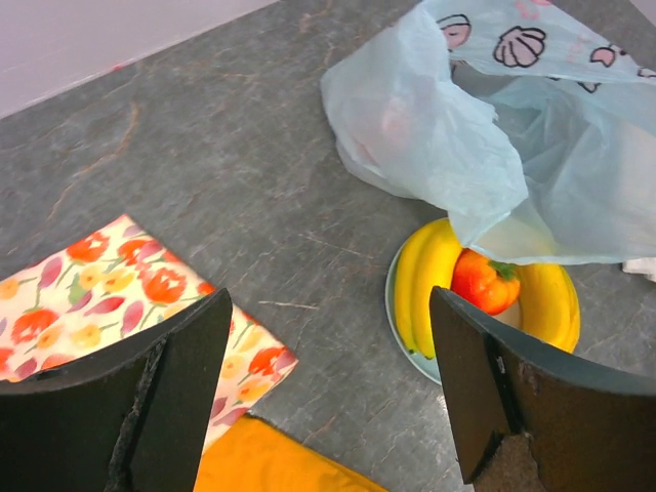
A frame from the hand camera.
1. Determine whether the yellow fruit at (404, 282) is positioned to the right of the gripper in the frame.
yes
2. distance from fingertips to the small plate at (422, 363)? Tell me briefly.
It's 327 mm.
